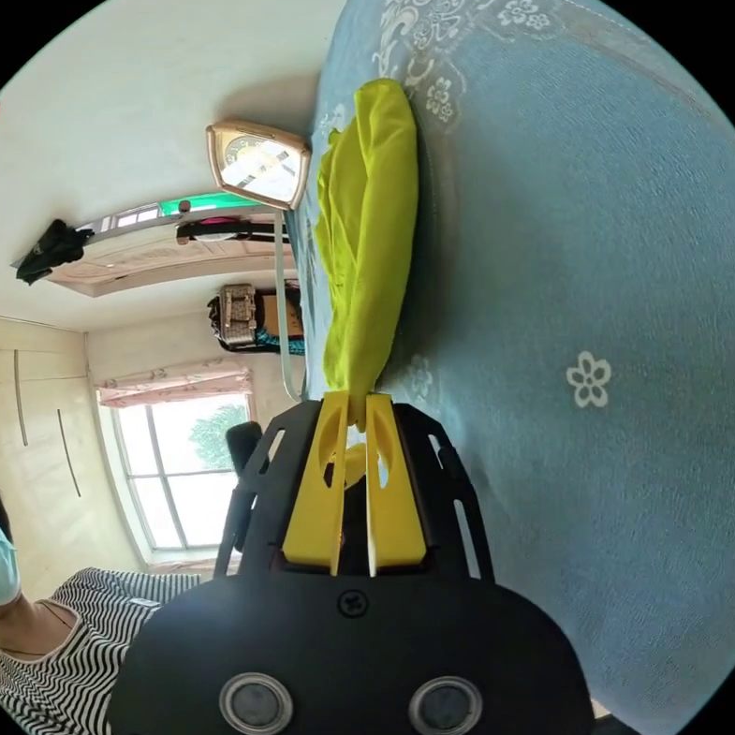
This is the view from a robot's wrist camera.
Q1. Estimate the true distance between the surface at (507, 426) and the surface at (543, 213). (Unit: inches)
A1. 4.6 in.

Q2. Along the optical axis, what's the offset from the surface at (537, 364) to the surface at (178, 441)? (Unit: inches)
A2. 110.1 in.

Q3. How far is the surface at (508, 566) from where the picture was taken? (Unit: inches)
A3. 4.8 in.

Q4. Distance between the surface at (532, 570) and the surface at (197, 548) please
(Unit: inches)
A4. 188.1 in.

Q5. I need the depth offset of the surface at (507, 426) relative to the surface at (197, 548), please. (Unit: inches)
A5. -109.8 in.

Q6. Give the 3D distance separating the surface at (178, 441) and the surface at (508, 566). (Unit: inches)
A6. 156.0 in.

